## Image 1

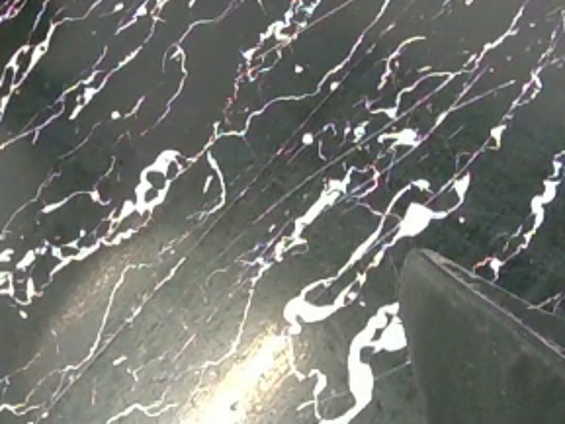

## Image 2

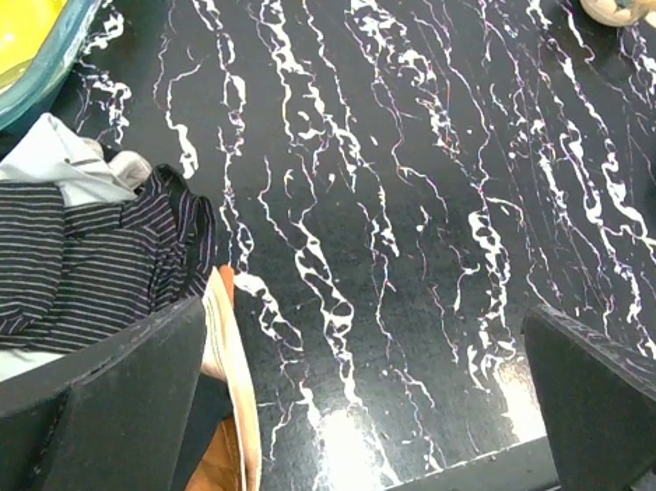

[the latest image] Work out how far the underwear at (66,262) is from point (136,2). Straight line: 11.3 inches.
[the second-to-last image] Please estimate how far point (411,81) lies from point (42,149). Just about 9.7 inches.
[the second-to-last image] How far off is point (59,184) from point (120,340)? Approximately 4.7 inches.
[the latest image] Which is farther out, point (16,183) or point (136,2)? Point (136,2), it's more distant.
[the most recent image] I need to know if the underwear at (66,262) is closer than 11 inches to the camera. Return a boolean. false
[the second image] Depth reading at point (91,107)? I'd say 18.7 inches.
